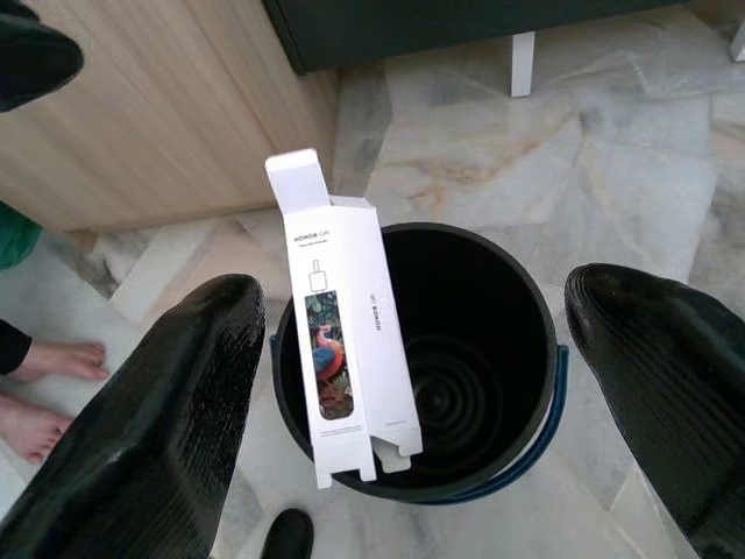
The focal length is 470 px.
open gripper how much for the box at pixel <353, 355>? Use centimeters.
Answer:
11 centimeters.
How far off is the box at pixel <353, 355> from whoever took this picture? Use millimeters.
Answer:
486 millimeters.
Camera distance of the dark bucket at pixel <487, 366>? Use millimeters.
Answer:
723 millimeters.
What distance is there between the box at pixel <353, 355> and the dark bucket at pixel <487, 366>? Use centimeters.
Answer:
31 centimeters.
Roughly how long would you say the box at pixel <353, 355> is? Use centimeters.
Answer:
31 centimeters.
